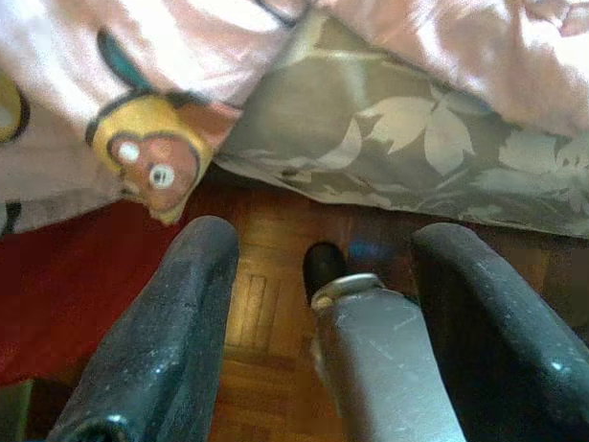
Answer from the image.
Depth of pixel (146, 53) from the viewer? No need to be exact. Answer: 18cm.
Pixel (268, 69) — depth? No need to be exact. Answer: 21cm.
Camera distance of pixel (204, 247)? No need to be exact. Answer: 8cm.
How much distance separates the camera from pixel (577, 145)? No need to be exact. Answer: 23cm.
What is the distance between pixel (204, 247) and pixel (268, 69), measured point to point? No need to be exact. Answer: 15cm.
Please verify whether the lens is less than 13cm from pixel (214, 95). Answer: No.
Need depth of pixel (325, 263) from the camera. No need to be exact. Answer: 62cm.
